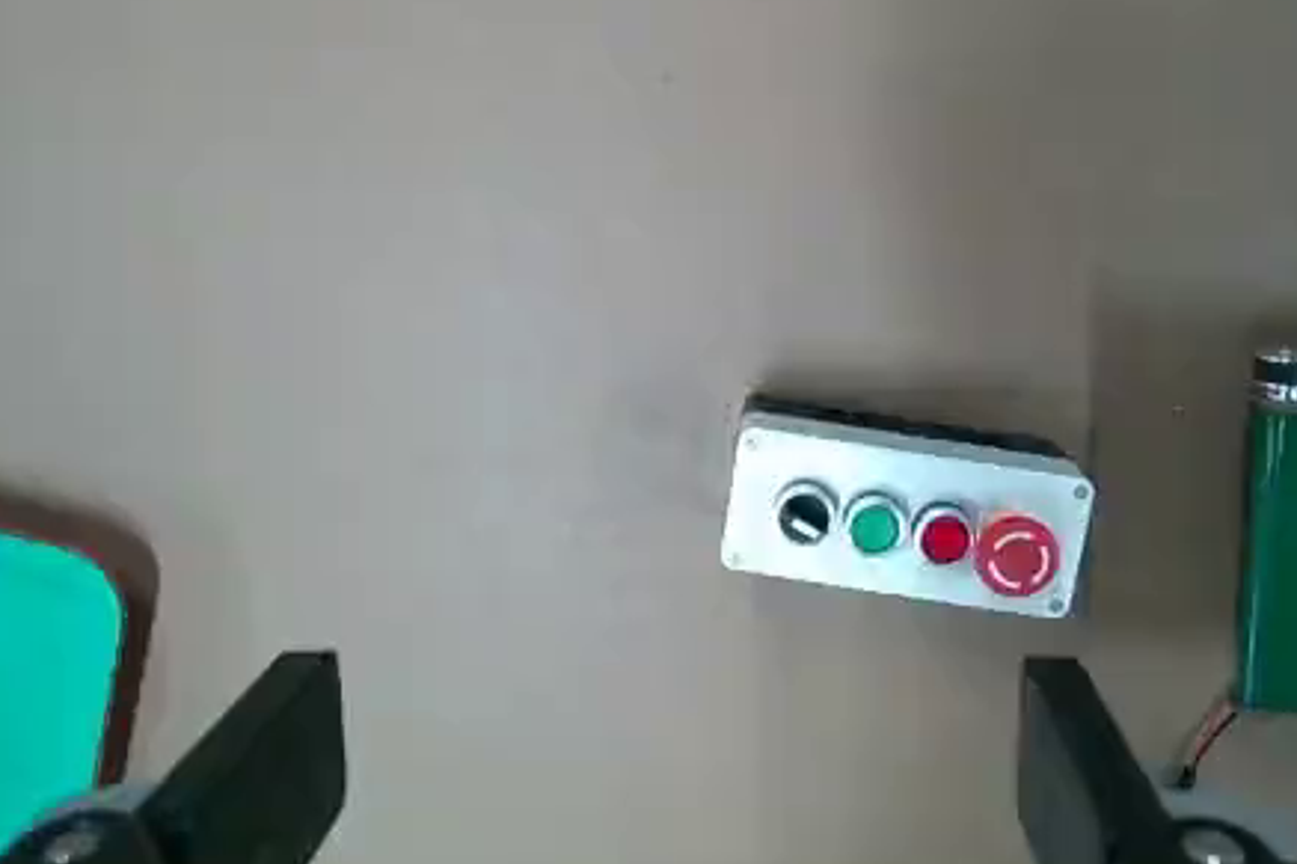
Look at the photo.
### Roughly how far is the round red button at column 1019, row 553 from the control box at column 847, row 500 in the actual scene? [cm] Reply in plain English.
Between the round red button at column 1019, row 553 and the control box at column 847, row 500, the distance is 8cm.

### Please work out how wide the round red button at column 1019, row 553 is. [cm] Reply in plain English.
A gripper closing on the round red button at column 1019, row 553 needs an opening of about 4cm.

